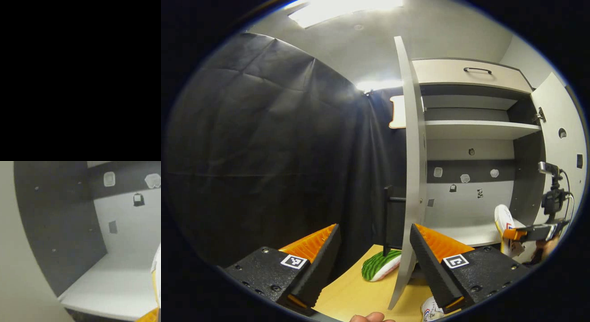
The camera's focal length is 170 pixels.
In this image, the depth of the point at (85, 261) is roughly 0.494 m.
The point at (117, 240) lies at roughly 0.547 m from the camera.
The point at (82, 240) is at a depth of 0.493 m.
Out of the point at (104, 290) and the point at (105, 207), closest to the camera is the point at (104, 290).
Relative to the camera, the point at (37, 266) sits at a depth of 0.349 m.
The estimated depth of the point at (83, 292) from the camera is 0.388 m.
